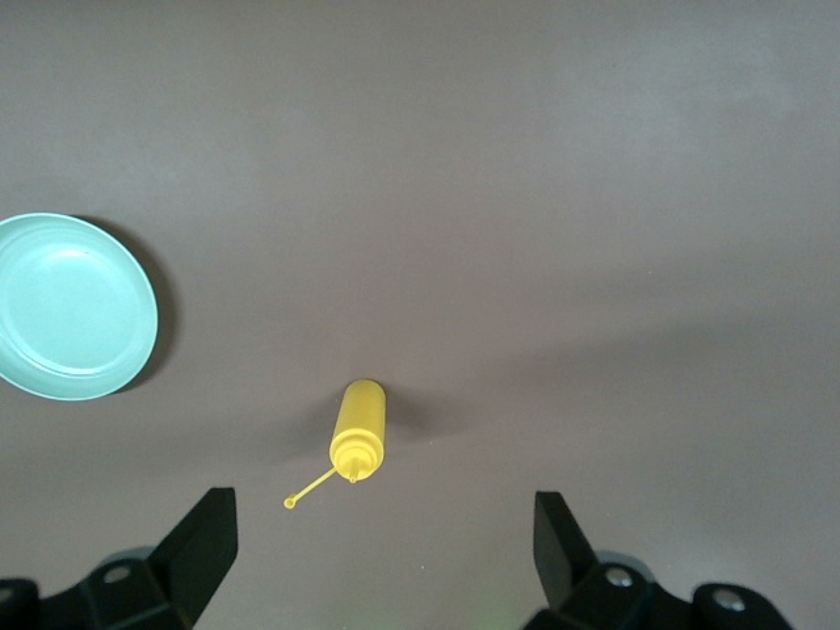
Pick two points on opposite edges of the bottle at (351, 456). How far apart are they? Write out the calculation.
Actual span: about 4.8 cm
Endpoints: (329, 444), (376, 470)
Span in pixels = sqrt((376 - 329)^2 + (470 - 444)^2) = 54 px
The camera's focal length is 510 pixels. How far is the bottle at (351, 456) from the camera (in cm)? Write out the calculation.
Distance from the camera = focal length * actual span / span in pixels = 510 * 4.8 / 54 = 45.3 cm
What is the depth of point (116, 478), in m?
0.593
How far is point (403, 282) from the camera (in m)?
0.553
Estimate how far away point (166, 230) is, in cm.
53.2
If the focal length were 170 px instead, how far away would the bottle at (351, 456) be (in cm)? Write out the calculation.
Distance from the camera = focal length * actual span / span in pixels = 170 * 4.8 / 54 = 15.1 cm
